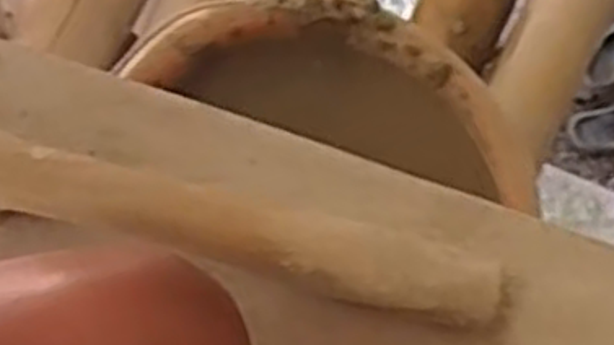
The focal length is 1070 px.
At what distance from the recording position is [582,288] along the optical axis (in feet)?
1.846

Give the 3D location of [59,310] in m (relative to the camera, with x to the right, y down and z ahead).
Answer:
(-0.087, 0.048, 0.378)

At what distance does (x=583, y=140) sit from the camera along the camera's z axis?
275.2 centimetres

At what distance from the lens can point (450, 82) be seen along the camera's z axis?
602 millimetres

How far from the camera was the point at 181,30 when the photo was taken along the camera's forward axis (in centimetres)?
59.0

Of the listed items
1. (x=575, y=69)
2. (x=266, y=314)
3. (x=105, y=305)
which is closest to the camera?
(x=105, y=305)

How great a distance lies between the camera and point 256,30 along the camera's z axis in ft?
1.955

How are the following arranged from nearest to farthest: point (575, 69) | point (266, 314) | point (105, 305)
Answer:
point (105, 305), point (266, 314), point (575, 69)

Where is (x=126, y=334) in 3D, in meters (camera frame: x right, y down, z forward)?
(-0.064, 0.057, 0.378)

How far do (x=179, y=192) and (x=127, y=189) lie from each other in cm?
2.4

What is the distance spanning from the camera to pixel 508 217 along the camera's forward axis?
1.904 ft

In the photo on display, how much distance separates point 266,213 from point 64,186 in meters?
0.094

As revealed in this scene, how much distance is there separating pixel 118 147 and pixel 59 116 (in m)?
0.034

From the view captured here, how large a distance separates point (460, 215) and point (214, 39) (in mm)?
166

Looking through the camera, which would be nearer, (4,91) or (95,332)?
(95,332)

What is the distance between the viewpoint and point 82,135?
0.555 metres

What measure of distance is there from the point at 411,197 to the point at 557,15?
26.1 cm

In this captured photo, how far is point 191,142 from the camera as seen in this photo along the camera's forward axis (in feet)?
1.867

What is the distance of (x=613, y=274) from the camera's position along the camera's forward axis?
0.565 meters

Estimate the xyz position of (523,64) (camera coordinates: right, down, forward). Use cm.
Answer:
(15.5, -7.7, 76.8)

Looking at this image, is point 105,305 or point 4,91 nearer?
point 105,305

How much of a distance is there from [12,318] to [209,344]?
70 mm

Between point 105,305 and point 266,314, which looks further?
point 266,314
